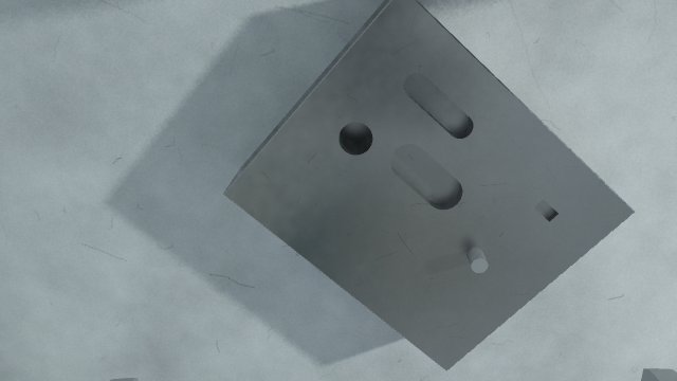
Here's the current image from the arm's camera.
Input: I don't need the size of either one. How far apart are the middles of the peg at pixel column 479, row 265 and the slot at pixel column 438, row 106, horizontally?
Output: 6.7 centimetres
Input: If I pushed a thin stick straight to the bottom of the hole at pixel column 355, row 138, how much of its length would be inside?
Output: 2.2 centimetres
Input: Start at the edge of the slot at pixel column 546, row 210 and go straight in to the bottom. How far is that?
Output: 0.3 centimetres
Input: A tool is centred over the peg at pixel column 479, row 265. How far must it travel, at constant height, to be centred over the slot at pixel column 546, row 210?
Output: 3.5 centimetres
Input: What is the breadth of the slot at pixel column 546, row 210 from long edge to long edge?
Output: 0.5 centimetres
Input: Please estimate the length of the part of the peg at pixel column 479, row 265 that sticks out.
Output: 1.0 centimetres
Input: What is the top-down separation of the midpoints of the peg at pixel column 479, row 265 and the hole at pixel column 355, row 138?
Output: 7.2 centimetres
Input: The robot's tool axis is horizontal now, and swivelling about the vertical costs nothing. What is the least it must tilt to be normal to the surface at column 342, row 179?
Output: 90°
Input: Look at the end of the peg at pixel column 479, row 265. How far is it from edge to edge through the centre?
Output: 0.7 centimetres
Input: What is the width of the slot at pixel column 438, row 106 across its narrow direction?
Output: 1.0 centimetres
